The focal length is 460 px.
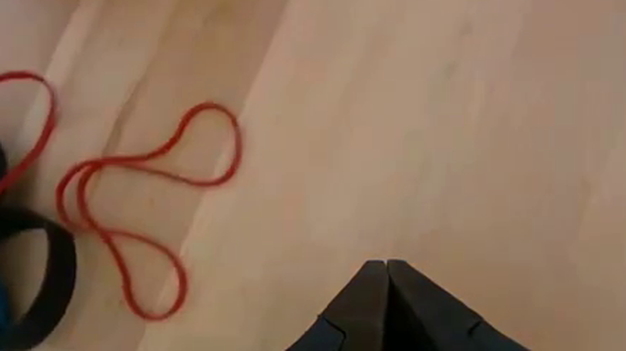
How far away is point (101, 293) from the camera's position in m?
0.18

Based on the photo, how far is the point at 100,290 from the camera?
0.19 m

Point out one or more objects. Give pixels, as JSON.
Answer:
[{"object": "red rubber band", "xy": [128, 161]}]

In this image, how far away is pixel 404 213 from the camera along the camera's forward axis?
174mm

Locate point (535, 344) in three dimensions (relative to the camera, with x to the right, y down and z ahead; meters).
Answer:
(0.080, 0.061, 0.158)

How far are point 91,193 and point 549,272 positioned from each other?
183 mm

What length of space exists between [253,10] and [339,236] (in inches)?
4.01

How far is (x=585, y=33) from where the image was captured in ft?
0.58

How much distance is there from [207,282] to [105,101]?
0.293ft

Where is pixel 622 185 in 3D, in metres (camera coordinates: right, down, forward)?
(0.114, 0.004, 0.164)

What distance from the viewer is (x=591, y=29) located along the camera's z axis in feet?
0.58

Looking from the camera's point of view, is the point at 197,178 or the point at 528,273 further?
the point at 197,178

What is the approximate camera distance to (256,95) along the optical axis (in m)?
0.19

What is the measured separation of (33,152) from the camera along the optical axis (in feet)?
0.66

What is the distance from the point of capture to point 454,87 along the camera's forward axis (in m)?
0.18

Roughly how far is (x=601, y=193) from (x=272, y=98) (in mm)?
131

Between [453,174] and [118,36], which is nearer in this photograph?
[453,174]
